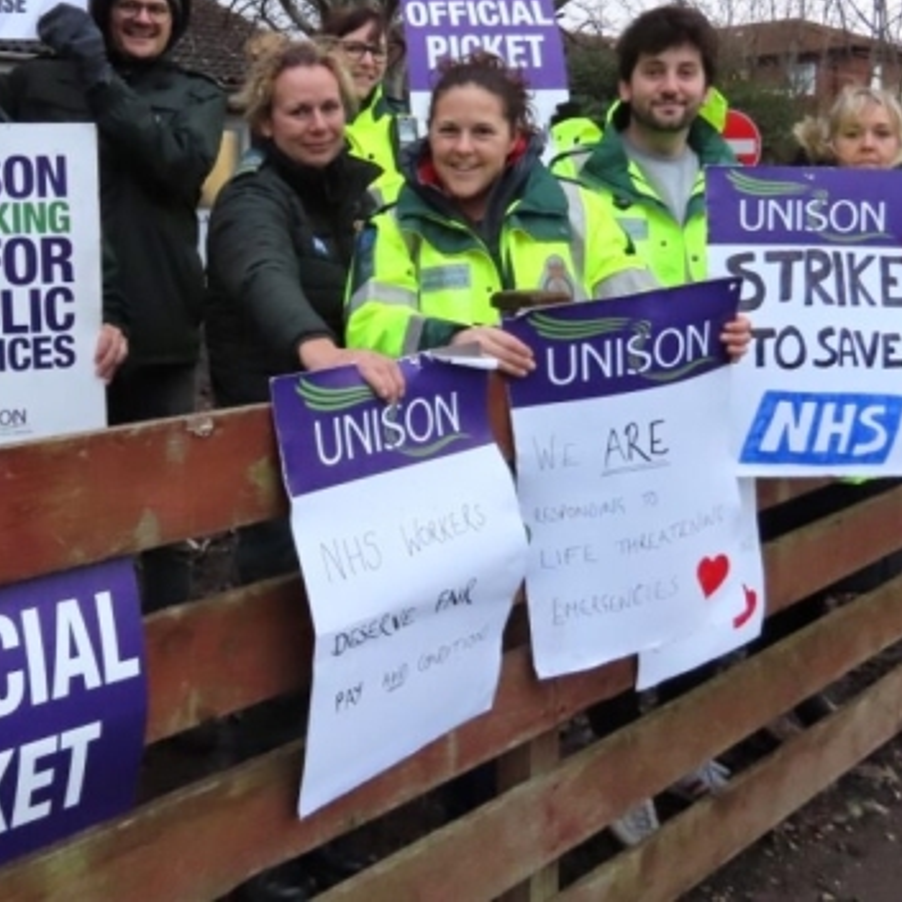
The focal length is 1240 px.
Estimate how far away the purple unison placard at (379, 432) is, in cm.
217.8
